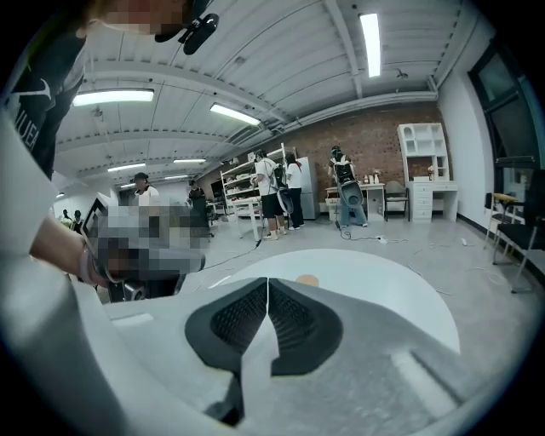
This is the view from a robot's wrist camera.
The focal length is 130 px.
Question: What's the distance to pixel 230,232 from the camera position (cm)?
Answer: 333.8 centimeters

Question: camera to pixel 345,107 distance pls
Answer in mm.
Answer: 2130 millimeters

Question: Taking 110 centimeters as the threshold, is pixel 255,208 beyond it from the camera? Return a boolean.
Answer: True

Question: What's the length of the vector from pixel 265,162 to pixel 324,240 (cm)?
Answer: 162.0 centimeters

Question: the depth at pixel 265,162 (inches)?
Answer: 82.6 inches

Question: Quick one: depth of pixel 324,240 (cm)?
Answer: 193.7 centimeters

